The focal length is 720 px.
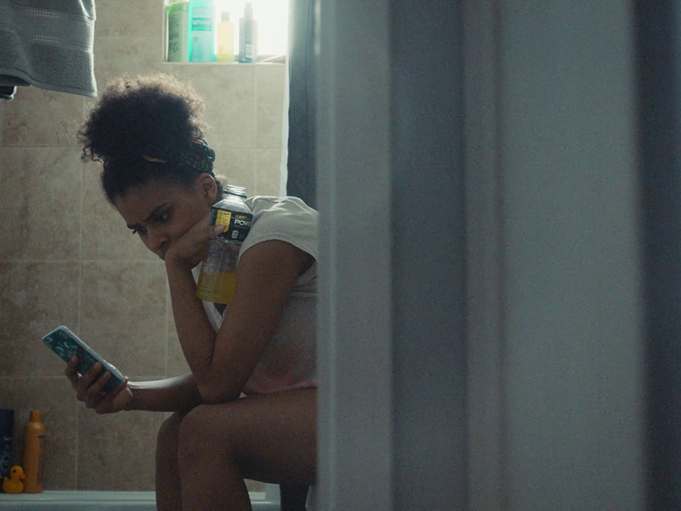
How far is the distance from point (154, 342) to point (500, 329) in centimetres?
207

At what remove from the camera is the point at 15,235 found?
2.22 m

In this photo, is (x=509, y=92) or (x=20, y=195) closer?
(x=509, y=92)

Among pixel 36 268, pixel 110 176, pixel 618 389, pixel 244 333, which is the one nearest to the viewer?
pixel 618 389

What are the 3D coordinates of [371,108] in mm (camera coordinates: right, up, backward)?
(11, 53, -260)

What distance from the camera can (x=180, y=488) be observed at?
1.13m

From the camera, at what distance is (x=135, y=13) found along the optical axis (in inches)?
90.9

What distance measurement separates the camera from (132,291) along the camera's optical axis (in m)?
2.23

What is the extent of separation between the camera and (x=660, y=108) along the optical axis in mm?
234

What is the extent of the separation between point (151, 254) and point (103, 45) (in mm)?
680

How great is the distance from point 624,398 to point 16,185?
230cm

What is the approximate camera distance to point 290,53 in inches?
57.8

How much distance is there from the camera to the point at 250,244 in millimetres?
942

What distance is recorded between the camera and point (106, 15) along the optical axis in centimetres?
230

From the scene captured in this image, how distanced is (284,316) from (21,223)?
59.3 inches

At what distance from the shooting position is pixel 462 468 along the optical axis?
0.82ft

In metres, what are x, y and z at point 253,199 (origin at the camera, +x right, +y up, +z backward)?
(-0.13, 0.09, -1.12)

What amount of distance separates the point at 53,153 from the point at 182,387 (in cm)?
135

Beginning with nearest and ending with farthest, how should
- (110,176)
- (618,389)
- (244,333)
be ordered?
(618,389)
(244,333)
(110,176)

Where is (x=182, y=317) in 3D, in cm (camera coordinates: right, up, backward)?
(-22, -8, -100)

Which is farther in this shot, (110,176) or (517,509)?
(110,176)

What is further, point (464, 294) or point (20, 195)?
point (20, 195)

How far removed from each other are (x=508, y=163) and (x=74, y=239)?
7.12ft
